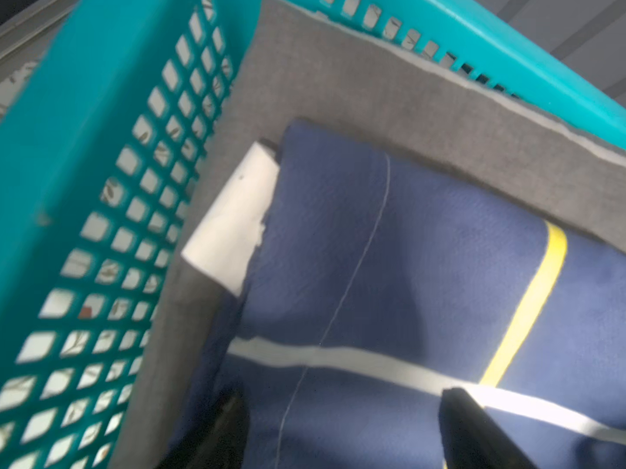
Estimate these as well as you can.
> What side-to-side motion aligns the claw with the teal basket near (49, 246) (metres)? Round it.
Left: 0.07 m
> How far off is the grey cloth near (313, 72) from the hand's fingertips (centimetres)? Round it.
Approximately 10 cm
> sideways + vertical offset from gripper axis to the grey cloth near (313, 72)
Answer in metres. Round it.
Left: 0.01 m, then up: 0.09 m
